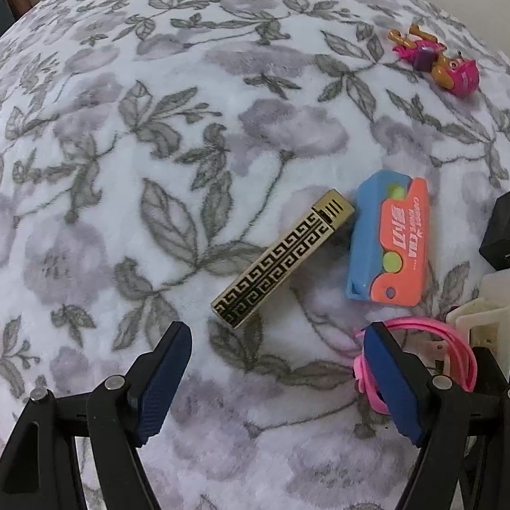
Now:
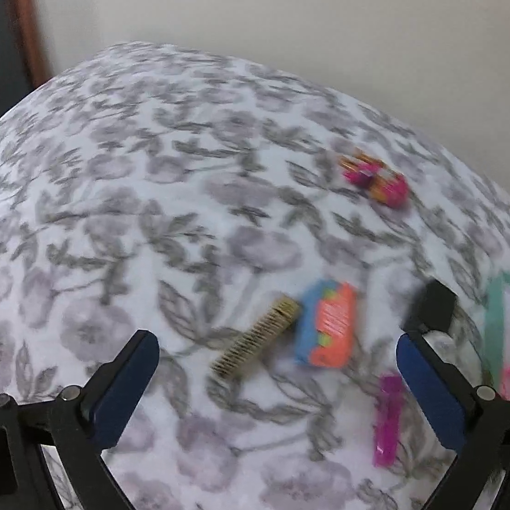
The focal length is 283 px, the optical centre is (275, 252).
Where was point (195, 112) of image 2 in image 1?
out of view
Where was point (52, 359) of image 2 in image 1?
[16, 306]
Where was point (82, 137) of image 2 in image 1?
[63, 41]
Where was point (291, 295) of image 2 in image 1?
[339, 191]
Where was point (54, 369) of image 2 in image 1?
[19, 319]
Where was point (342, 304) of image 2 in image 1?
[415, 209]
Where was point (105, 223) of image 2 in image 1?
[78, 120]
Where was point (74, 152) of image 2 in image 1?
[52, 57]
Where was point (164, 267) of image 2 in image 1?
[150, 160]
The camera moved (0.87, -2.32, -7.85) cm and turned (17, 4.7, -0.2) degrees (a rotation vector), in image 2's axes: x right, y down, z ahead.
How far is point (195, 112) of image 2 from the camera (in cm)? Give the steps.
Match in image 1: out of view, so can't triangulate
Depth: about 34.8 cm
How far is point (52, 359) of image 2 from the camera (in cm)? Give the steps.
Match in image 1: (16, 306)
Lens distortion: too large to triangulate
Depth: about 17.8 cm
